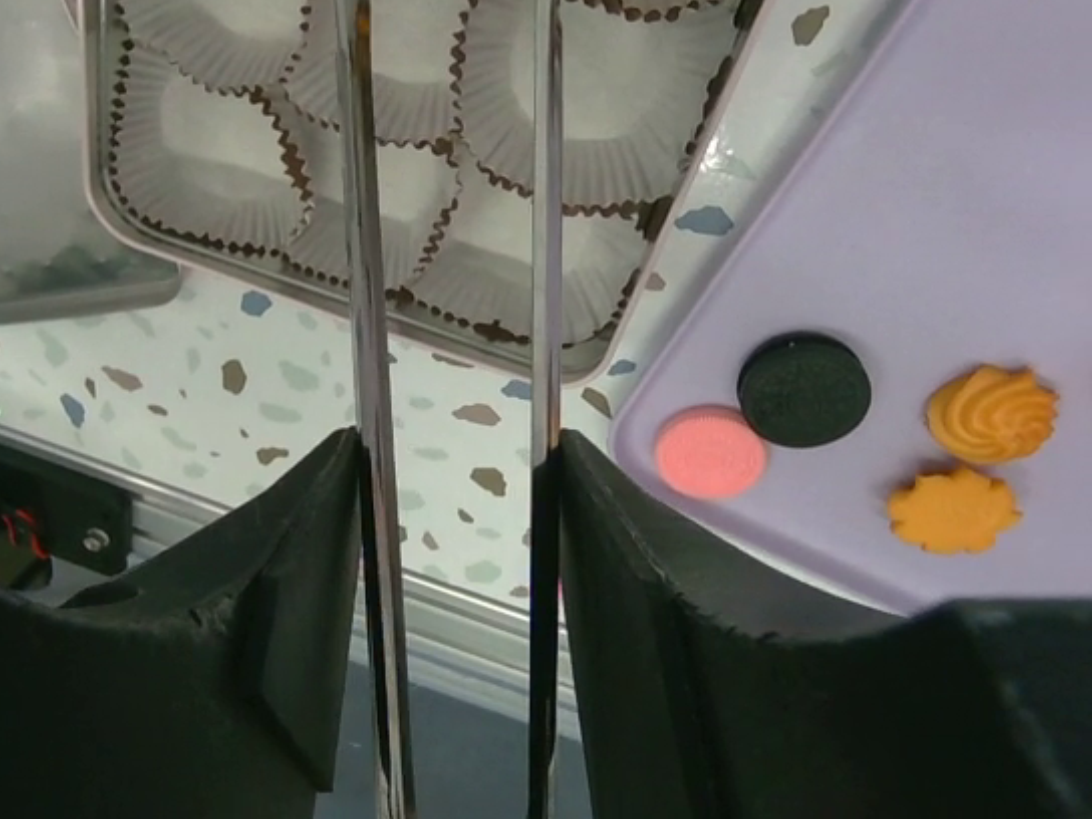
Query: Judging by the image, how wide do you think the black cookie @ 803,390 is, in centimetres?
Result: around 4.6 centimeters
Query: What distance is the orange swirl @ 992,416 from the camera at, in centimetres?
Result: around 27.8 centimeters
